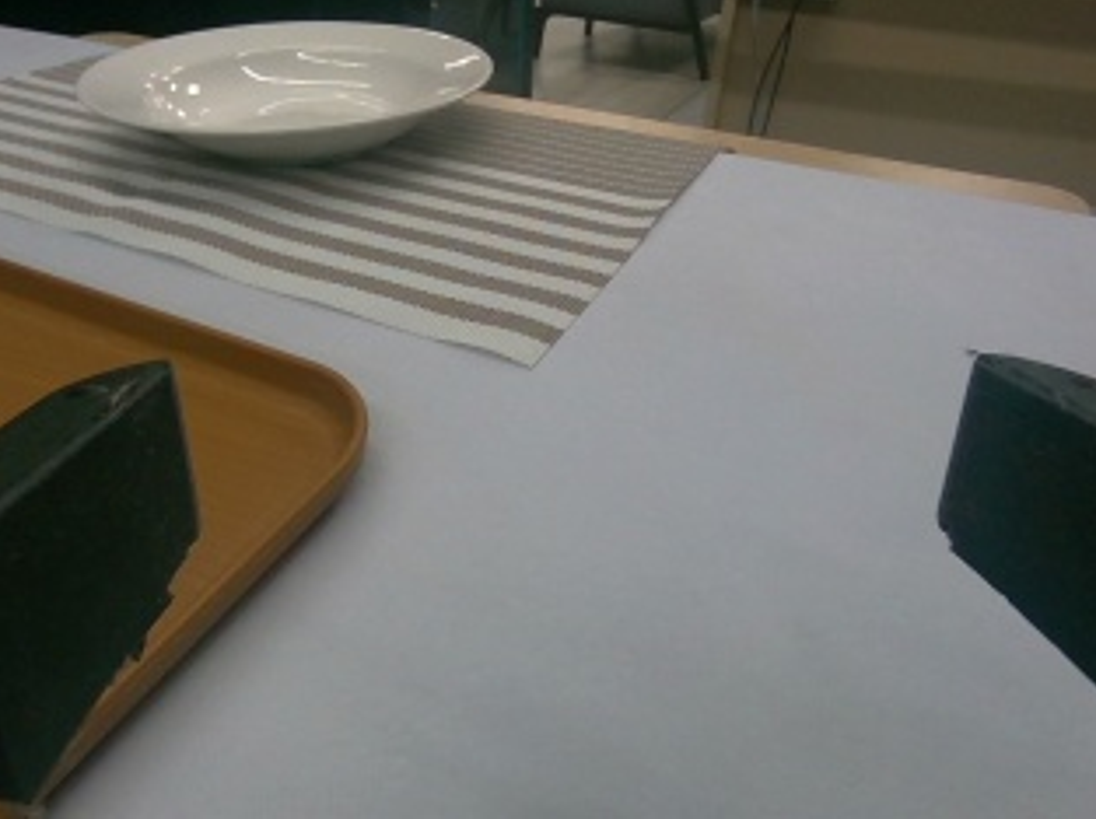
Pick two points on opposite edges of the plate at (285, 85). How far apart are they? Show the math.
Physical span ≈ 19.3 cm
Edge pixels: (78, 91), (474, 91)
Span in the image = 474 − 78 = 396 px
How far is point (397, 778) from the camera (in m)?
0.139
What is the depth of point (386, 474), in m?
0.205
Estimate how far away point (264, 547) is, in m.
0.167
